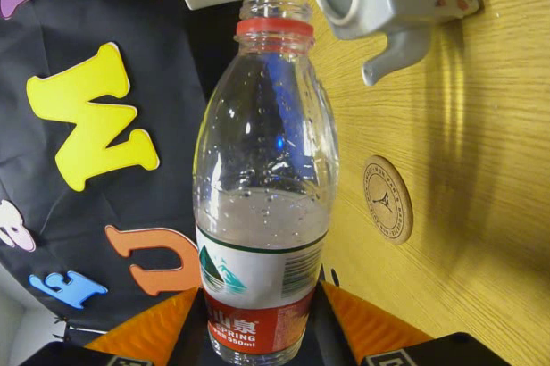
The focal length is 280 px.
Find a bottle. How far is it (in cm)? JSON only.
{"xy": [265, 161], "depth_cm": 9.2}
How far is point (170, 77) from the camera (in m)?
0.580
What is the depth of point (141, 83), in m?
0.579
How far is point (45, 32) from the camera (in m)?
0.501
